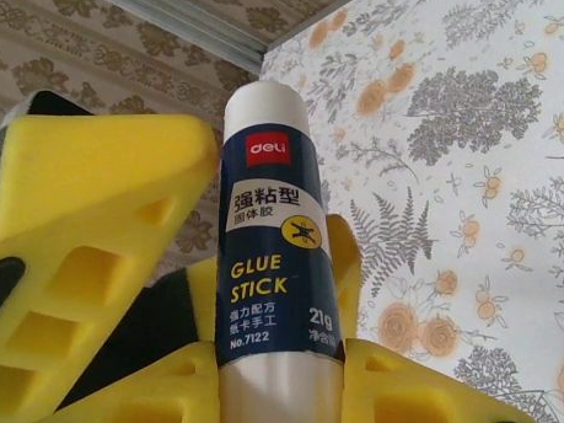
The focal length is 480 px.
camera-to-point at 103,33 distance: 69.7cm
the point at 30,183/the point at 479,30 farther from lens: the point at 479,30
the point at 337,60 camera range: 57.7cm
the point at 348,97 camera depth: 53.7cm
camera range to the point at 140,250: 8.0cm
range to the point at 376,376: 7.9cm
